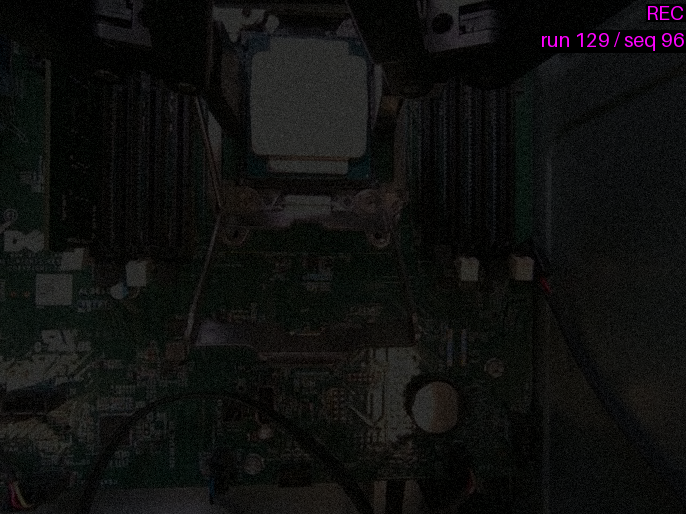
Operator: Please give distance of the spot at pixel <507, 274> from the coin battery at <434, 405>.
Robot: 5.7 centimeters
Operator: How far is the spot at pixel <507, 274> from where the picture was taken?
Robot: 15.4 centimeters
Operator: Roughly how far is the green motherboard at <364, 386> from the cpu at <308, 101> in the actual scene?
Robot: 11.0 centimeters
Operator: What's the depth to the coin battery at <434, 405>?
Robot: 16.3 centimeters
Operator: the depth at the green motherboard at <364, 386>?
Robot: 16.6 centimeters
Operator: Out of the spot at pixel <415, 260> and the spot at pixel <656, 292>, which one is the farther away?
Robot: the spot at pixel <415, 260>
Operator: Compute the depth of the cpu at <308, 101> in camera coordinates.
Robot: 15.2 centimeters
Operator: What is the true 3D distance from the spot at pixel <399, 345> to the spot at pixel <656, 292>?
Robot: 7.1 centimeters
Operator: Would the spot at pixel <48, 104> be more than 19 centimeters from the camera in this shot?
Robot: nope
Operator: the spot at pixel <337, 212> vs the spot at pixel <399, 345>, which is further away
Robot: the spot at pixel <337, 212>
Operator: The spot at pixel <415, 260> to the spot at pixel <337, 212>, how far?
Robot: 3.7 centimeters
